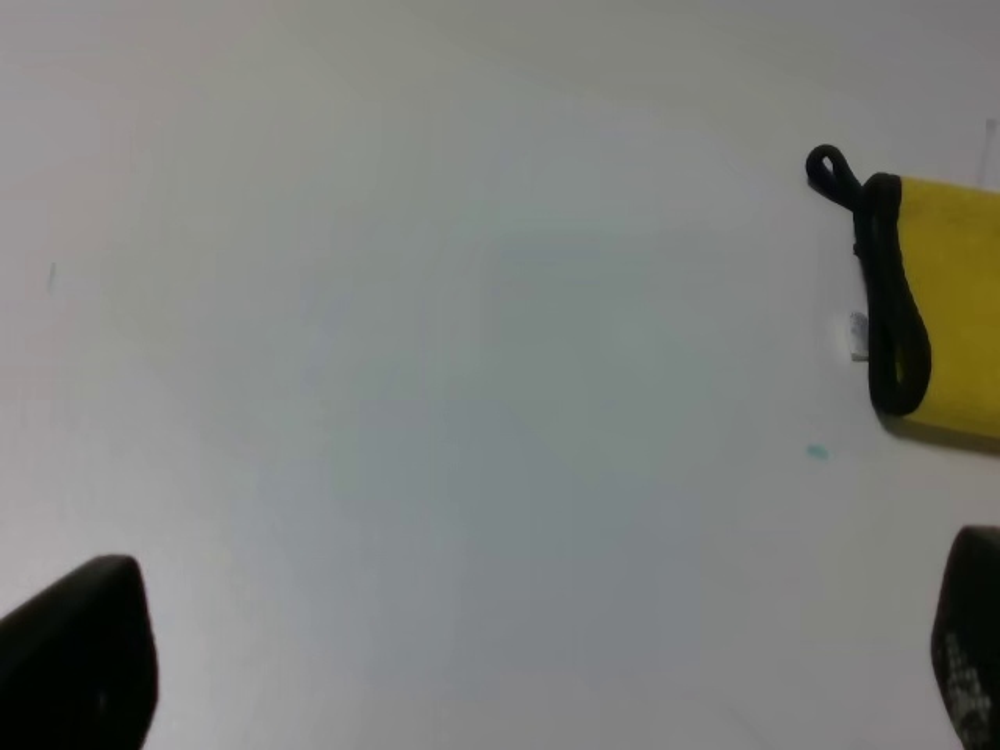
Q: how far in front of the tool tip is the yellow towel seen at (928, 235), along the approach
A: 33.7 cm
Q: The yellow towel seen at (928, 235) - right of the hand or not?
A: Yep
